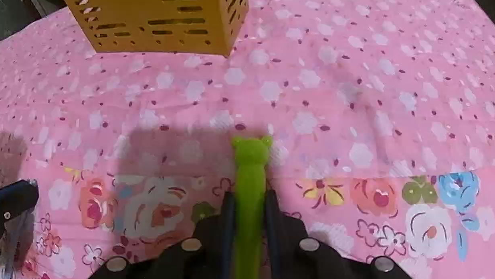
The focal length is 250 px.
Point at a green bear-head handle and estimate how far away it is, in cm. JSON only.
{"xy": [251, 151], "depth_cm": 12.9}
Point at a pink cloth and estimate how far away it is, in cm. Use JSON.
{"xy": [415, 147], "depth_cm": 13.2}
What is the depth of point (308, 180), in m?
0.130
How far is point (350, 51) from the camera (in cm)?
17.6
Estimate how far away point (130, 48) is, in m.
0.199
